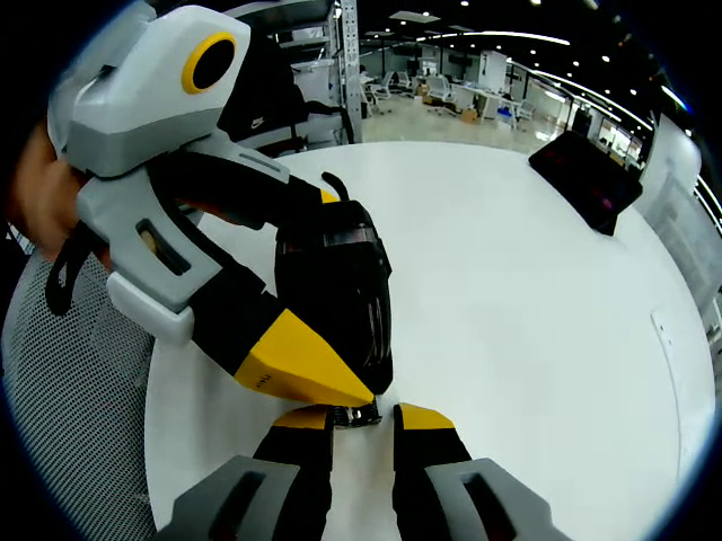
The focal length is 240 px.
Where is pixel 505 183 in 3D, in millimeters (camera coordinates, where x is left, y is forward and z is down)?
(-207, 281, -152)

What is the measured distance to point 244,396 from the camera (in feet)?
0.439

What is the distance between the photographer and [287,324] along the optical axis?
0.074 metres

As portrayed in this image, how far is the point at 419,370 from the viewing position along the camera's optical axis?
0.142m

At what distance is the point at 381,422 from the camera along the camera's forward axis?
0.124m

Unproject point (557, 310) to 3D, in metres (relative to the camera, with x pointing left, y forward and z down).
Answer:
(-0.169, 0.158, 0.021)

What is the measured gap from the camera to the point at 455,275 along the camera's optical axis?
18.5 cm

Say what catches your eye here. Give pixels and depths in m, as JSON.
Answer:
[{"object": "tape", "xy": [358, 416], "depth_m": 0.116}]

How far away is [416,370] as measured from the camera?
0.142m

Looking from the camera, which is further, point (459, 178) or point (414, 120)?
point (414, 120)

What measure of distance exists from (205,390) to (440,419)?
15.6cm

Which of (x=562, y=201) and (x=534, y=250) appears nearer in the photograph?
(x=534, y=250)

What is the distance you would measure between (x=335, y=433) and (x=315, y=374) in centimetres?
7.3

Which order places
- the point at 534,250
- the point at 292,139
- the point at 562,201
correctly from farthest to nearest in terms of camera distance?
the point at 292,139 → the point at 562,201 → the point at 534,250

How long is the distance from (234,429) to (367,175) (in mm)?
309

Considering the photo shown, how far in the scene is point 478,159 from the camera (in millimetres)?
329

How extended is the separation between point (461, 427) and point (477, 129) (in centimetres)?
371.2

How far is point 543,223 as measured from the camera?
0.745 ft
